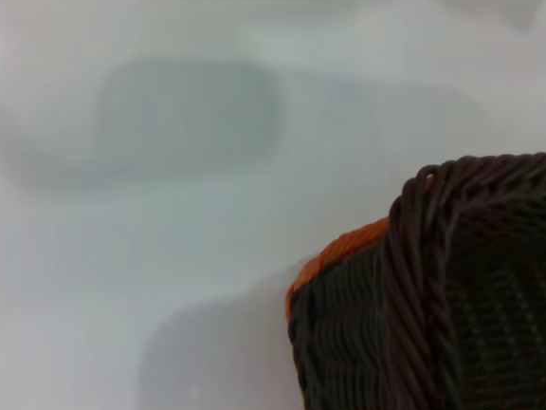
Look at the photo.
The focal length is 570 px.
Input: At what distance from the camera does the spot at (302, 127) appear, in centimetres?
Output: Estimated at 38.9 centimetres.
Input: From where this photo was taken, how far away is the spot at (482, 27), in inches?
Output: It's 18.2 inches away.
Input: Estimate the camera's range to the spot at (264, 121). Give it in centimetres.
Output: Approximately 37.7 centimetres.
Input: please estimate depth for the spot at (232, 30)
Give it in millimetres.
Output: 368 millimetres.
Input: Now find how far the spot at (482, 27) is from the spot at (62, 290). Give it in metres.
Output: Roughly 0.370 metres.
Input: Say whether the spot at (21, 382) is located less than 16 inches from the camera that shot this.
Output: Yep.
